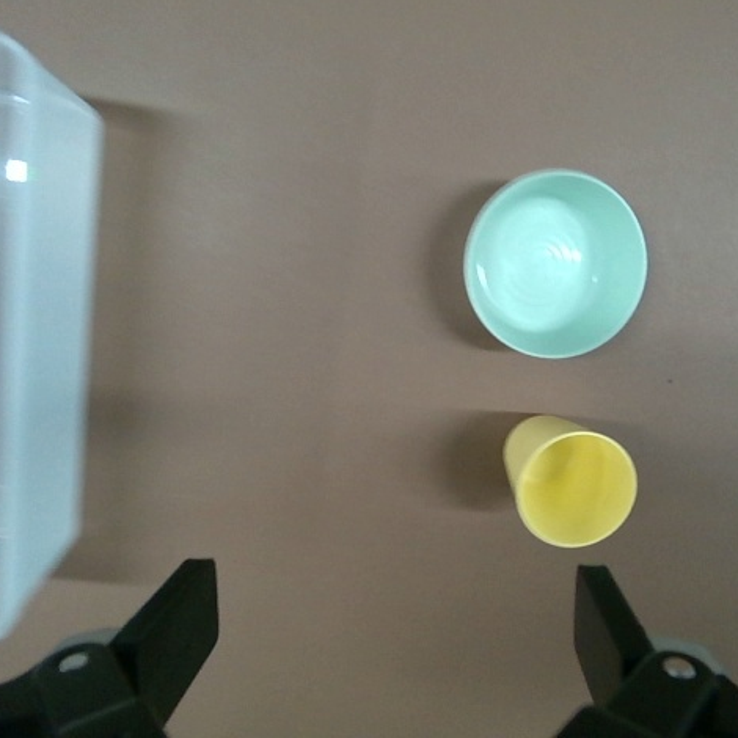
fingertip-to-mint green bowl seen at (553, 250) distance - 32.5 cm.
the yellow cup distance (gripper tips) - 30.6 cm.
